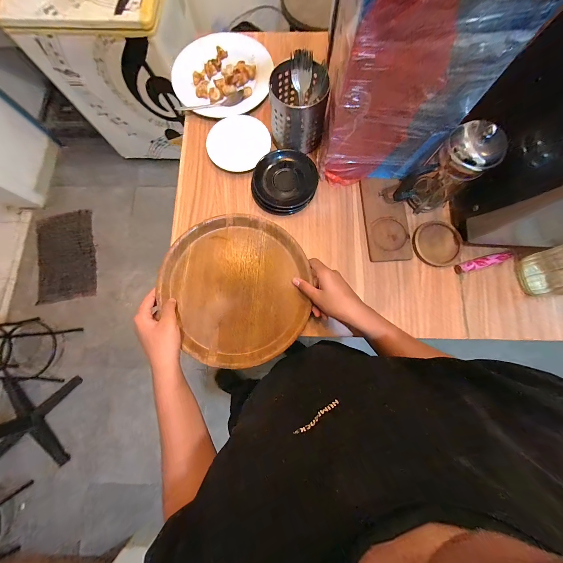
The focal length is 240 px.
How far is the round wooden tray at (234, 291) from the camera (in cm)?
47.5
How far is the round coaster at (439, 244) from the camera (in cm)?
52.0
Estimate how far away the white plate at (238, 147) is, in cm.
57.1
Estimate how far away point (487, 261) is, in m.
0.489
